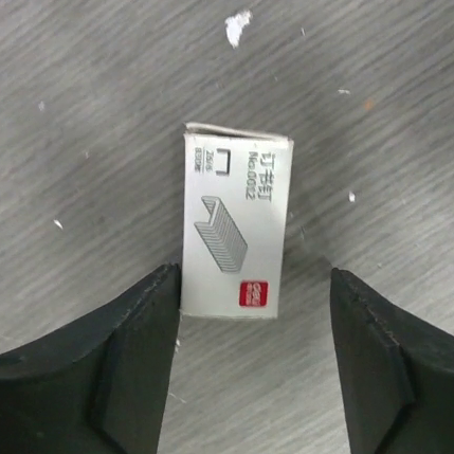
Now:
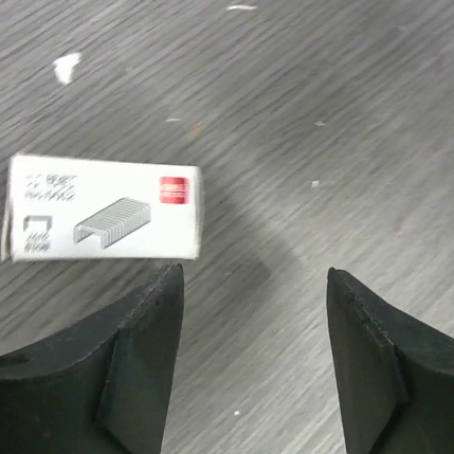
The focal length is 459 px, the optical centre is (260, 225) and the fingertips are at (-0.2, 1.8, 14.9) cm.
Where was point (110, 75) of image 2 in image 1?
[282, 37]
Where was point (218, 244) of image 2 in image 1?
[374, 233]
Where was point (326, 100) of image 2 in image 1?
out of view
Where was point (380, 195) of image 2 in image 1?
out of view
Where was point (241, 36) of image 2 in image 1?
out of view
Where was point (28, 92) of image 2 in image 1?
[196, 55]
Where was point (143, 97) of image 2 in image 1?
[315, 64]
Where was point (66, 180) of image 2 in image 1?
[220, 154]
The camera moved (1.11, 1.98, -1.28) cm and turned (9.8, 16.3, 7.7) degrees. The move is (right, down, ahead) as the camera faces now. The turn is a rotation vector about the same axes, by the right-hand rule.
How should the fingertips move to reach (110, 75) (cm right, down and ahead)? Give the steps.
Match in image 1: (282, 37)
Lens distortion: small
Without the rotation = (282, 37) rotated by (-9.8, -16.3, -7.7) degrees = (132, 127)
Disparity in y = 127 - 75 = 52 px
Pixels from centre = 127 - 225 = -98 px
Depth = (focal length × move down - pixels from centre × move ahead) / disparity = (459 × 1.98 - (-98) × (-1.28)) / 52 = (908.82 - 125.44) / 52 = 783.38 / 52 = 15.1 cm
Right of the camera = (x - centre x) × depth / focal length = (110 - 260) × 15.1 / 459 = -4.9 cm
Down from the camera = (y - centre y) × depth / focal length = (75 - 225) × 15.1 / 459 = -4.9 cm
From the fingertips = (right, down, depth) - fingertips = (-4.9, -4.9, 15.1) - (-0.2, 1.8, 14.9) = (-4.7, -6.7, 0.2) cm
Between the fingers? no
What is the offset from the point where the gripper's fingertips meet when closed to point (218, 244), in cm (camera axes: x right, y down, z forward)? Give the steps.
Match in image 1: (374, 233)
Lens distortion: small
Without the rotation = (374, 233) rotated by (-9.8, -16.3, -7.7) degrees = (247, 305)
Disparity in y = 305 - 244 = 61 px
Pixels from centre = 305 - 225 = 80 px
Depth = (focal length × move down - pixels from centre × move ahead) / disparity = (459 × 1.98 - 80 × (-1.28)) / 61 = (908.82 - (-102.4)) / 61 = 1011.22 / 61 = 16.6 cm
Right of the camera = (x - centre x) × depth / focal length = (218 - 260) × 16.6 / 459 = -1.5 cm
Down from the camera = (y - centre y) × depth / focal length = (244 - 225) × 16.6 / 459 = 0.7 cm
From the fingertips = (right, down, depth) - fingertips = (-1.5, 0.7, 16.6) - (-0.2, 1.8, 14.9) = (-1.3, -1.1, 1.7) cm
Between the fingers? no
